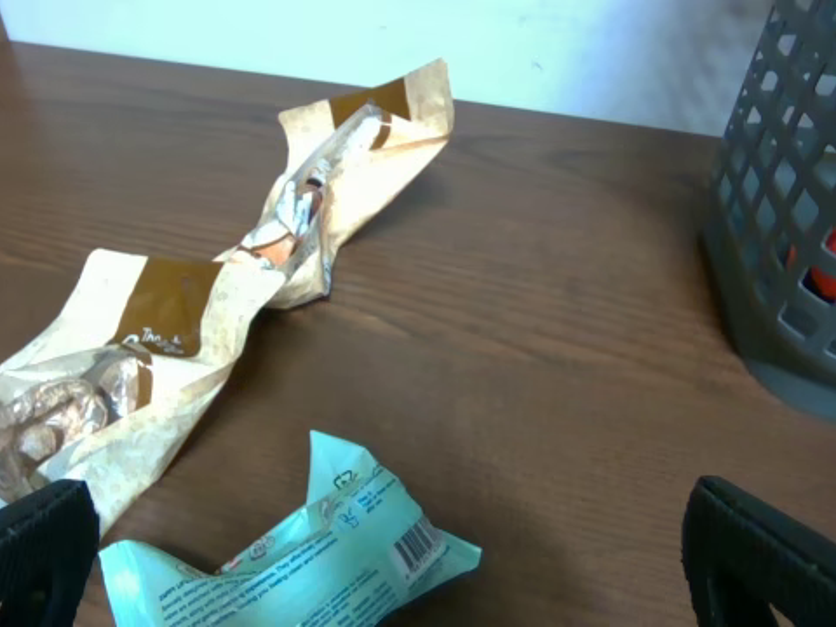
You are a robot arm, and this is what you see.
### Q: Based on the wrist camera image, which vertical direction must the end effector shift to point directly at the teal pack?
down

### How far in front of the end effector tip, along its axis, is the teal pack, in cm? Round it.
6

